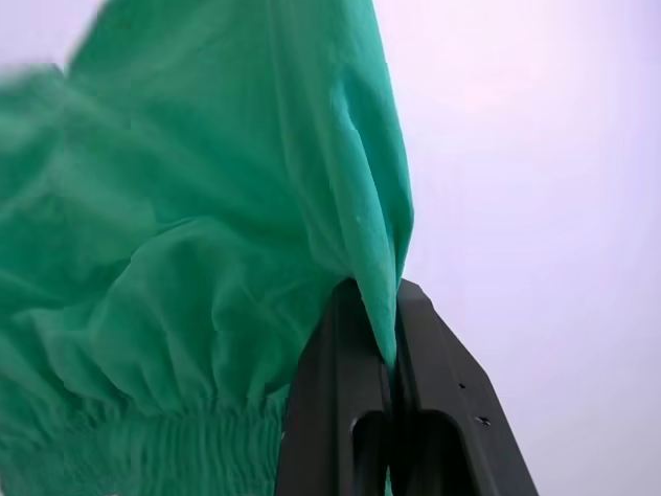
<question>Please tell me the depth of the spot at 351,114 as seen from the camera.</question>
<answer>roughly 75 mm</answer>
<question>How far does the spot at 351,114 sit from the spot at 176,472?</question>
<answer>roughly 100 mm</answer>
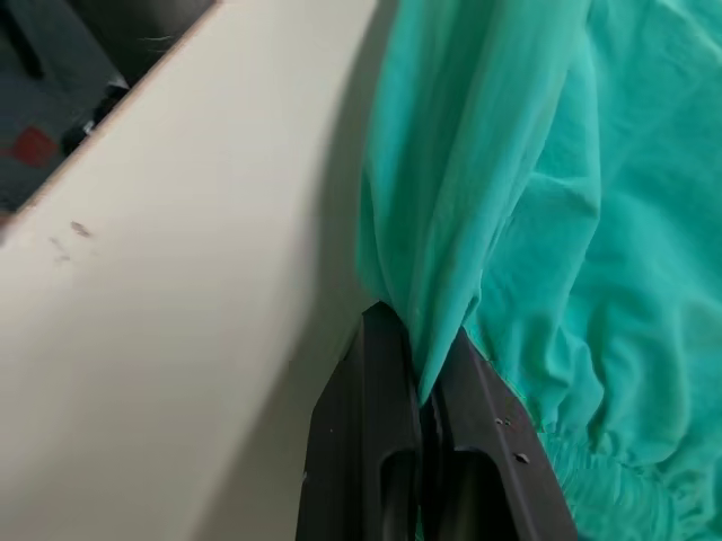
<question>Please tell me the depth of the spot at 688,283 as seen from the camera.</question>
<answer>roughly 117 mm</answer>
<question>How far does the spot at 688,283 sit from the spot at 123,374?</question>
<answer>roughly 138 mm</answer>
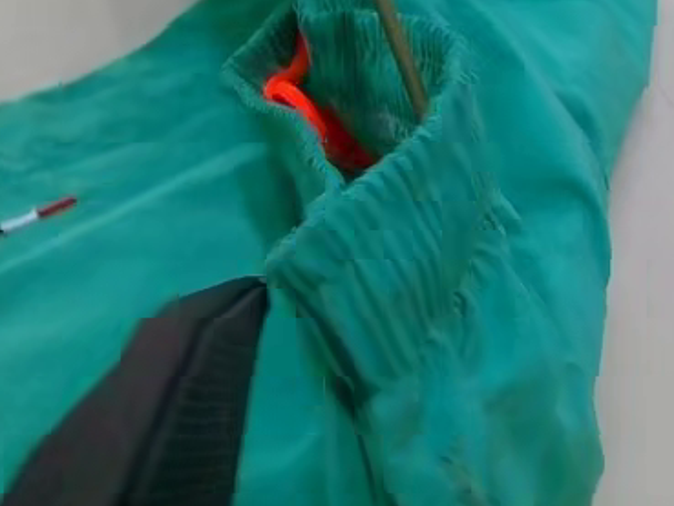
<question>Please tell me the depth of the spot at 64,340 as seen from the camera.</question>
<answer>roughly 196 mm</answer>
<question>How far does the spot at 64,340 sit from the spot at 79,192?</question>
<answer>roughly 53 mm</answer>
